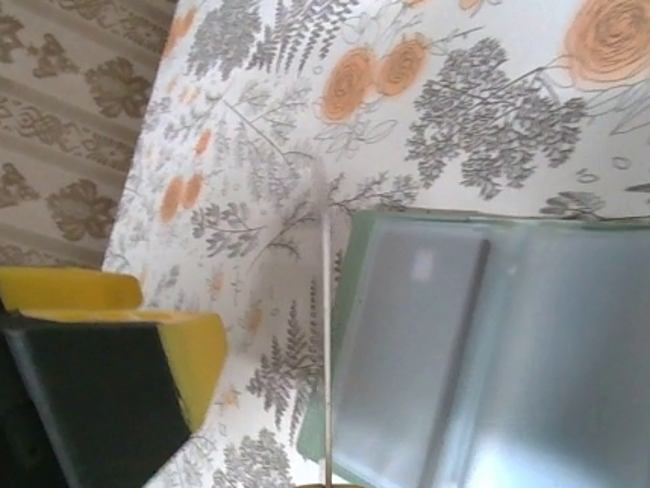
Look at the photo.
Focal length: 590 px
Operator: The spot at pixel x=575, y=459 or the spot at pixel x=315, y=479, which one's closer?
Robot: The spot at pixel x=575, y=459.
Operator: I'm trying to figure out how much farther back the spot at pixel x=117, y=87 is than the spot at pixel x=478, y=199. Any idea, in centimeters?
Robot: Roughly 45.2 centimetres.
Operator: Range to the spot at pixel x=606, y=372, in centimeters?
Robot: Roughly 15.3 centimetres.
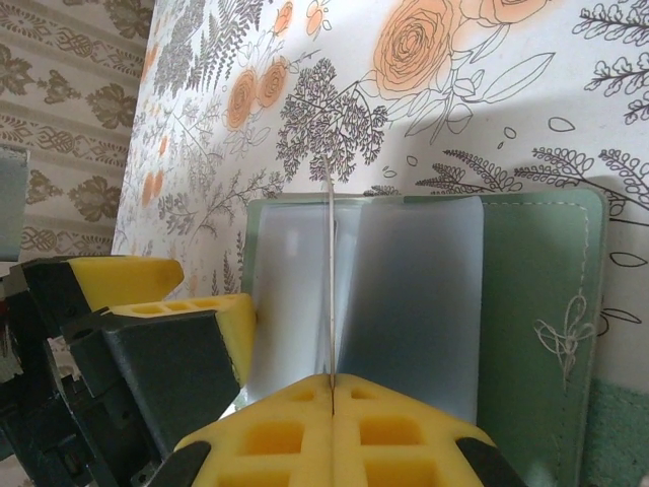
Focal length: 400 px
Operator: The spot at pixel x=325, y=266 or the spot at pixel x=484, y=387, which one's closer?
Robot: The spot at pixel x=484, y=387.
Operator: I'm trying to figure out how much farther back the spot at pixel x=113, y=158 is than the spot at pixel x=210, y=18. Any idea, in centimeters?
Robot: Roughly 25.9 centimetres.
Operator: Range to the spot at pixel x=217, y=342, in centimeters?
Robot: Roughly 15.0 centimetres.
